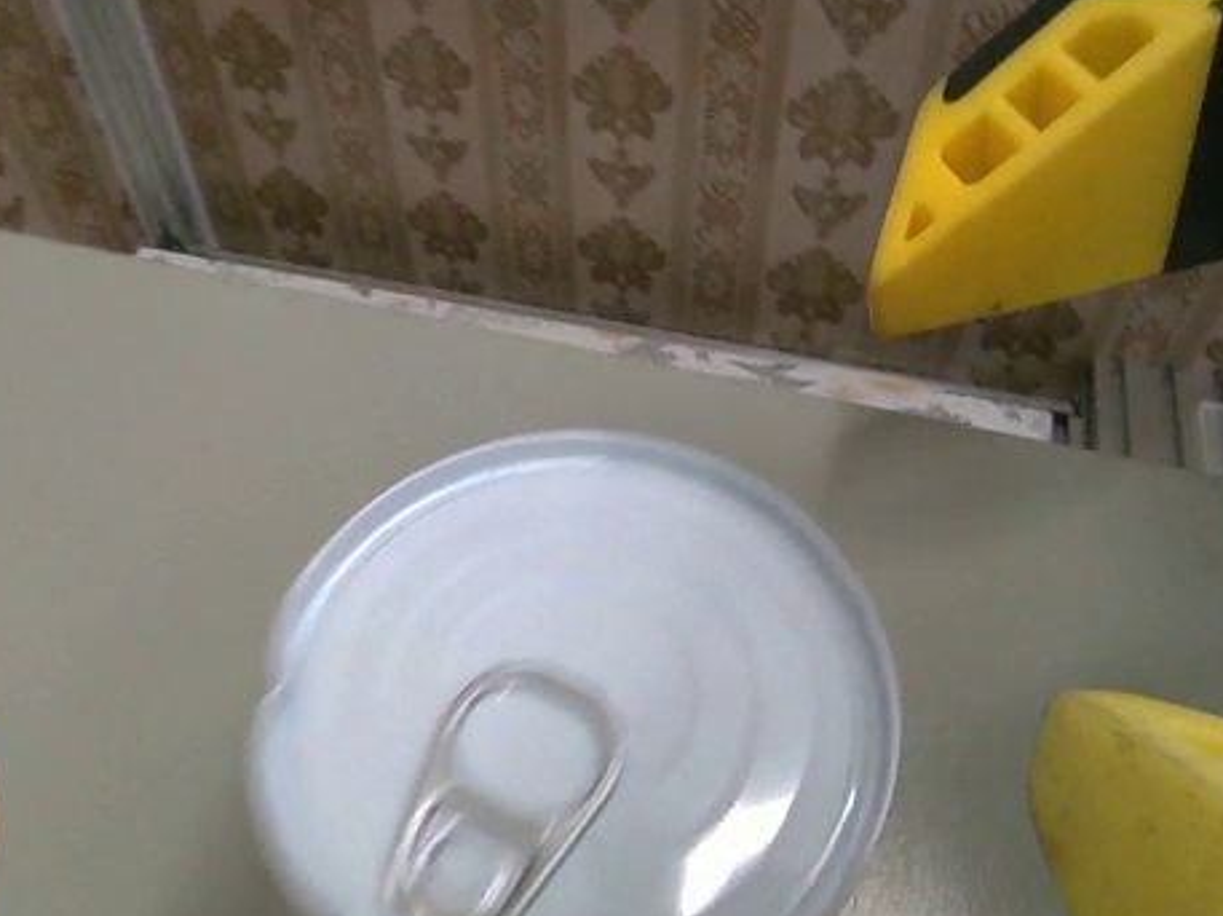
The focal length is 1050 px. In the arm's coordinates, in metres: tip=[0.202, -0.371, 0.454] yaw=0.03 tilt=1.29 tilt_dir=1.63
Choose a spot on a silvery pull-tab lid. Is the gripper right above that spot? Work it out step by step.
Silvery pull-tab lid: pixel (576, 727)
Where the gripper would land: (529, 873)
Offset right in the picture ≈ 0.006 m
Offset up in the picture ≈ 0.016 m
Picture right, in the arm's axes = (cos(yaw), sin(yaw)) = (cos(0.03), sin(0.03)) = (1.000, 0.030)
Picture up, in the arm's axes = (-sin(yaw), cos(yaw)) = (-0.030, 1.000)
Move = offset right × picture right + offset up × picture up = 0.006 × (1.000, 0.030) + 0.016 × (-0.030, 1.000) = (0.006, 0.016) m
New position = tip + move = (0.202, -0.371) + (0.006, 0.016) = (0.208, -0.355) m
Length of the move = √(0.006² + 0.016²) = 0.017 m
Lined up (within 0.02 m)? 0.017 < 0.02, so yes
